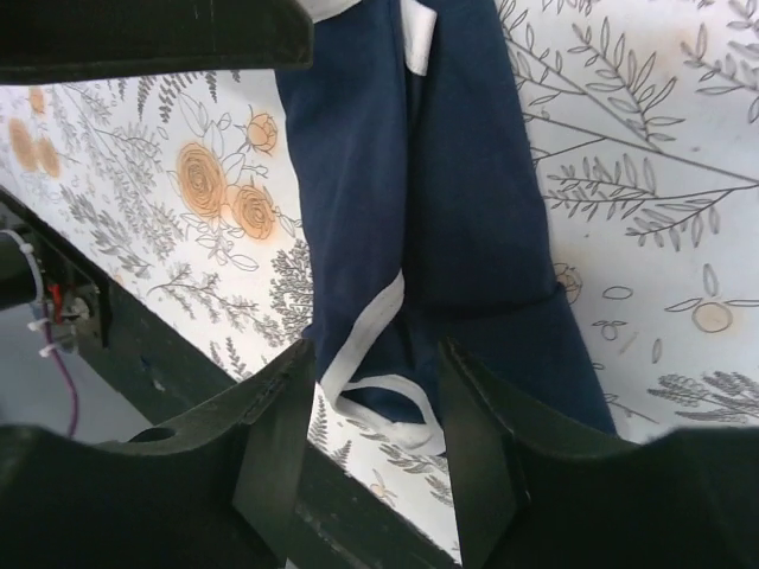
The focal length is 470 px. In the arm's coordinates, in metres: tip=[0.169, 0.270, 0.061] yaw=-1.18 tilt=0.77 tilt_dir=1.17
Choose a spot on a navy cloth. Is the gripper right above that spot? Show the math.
Navy cloth: at (425, 225)
Spot straight below the gripper: (423, 317)
Gap right in the picture ≈ -0.001 m
Gap up in the picture ≈ 0.035 m
Picture right, in the arm's axes = (cos(yaw), sin(yaw)) = (cos(-1.18), sin(-1.18)) = (0.381, -0.925)
Picture up, in the arm's axes = (-sin(yaw), cos(yaw)) = (0.925, 0.381)
Move = gap right × picture right + gap up × picture up = -0.001 × (0.381, -0.925) + 0.035 × (0.925, 0.381) = (0.032, 0.014) m
Target = tip + move = (0.169, 0.270) + (0.032, 0.014) = (0.201, 0.284) m
Distance to move = √(0.032² + 0.014²) = 0.035 m
Lined up (within 0.02 m)? 0.035 ≥ 0.02, so no
